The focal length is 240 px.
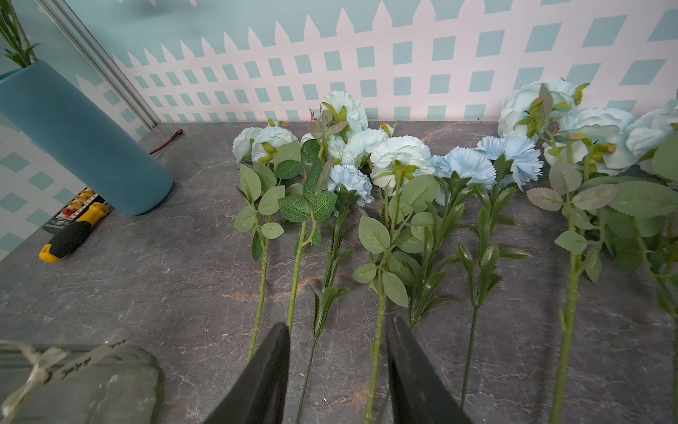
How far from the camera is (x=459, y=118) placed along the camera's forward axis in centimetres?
43.6

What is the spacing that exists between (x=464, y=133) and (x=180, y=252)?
46.1cm

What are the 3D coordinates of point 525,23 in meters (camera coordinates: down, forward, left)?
(-0.231, 0.322, -0.262)

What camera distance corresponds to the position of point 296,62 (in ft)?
1.500

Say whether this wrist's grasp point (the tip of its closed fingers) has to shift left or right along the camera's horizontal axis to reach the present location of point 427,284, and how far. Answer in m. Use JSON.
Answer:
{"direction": "right", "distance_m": 0.090}

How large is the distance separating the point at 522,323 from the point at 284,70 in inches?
20.26

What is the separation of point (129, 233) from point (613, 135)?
25.73 inches

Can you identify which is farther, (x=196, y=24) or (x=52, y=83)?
(x=196, y=24)

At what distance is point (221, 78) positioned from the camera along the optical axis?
0.539 metres

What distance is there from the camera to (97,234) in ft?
1.370

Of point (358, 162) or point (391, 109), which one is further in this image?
point (391, 109)

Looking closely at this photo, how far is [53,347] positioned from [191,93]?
20.60 inches

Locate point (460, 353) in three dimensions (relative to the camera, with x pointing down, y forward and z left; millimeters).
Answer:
(119, 204, -109)

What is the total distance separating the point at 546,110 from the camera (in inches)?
11.05

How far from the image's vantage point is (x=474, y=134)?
36.4cm

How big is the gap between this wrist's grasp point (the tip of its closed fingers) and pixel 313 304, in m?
0.171

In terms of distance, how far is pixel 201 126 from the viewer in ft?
1.922

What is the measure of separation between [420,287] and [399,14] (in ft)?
1.201

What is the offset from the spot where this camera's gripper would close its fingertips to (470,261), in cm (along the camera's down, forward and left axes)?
(-0.2, 12.7, -12.8)

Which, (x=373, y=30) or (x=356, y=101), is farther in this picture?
(x=373, y=30)

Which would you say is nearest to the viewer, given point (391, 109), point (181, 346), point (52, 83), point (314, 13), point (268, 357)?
point (268, 357)

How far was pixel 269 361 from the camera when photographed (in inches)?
3.04

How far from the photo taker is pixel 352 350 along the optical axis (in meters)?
0.223

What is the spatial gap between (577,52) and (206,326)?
58.5cm

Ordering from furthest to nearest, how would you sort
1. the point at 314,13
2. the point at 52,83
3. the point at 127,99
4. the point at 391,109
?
the point at 127,99 → the point at 391,109 → the point at 314,13 → the point at 52,83

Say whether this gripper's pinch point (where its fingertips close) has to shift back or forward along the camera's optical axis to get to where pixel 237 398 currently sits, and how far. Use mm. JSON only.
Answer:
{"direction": "back", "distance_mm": 32}

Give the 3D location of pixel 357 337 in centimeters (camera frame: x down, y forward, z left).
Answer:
(11.9, 22.8, -2.4)
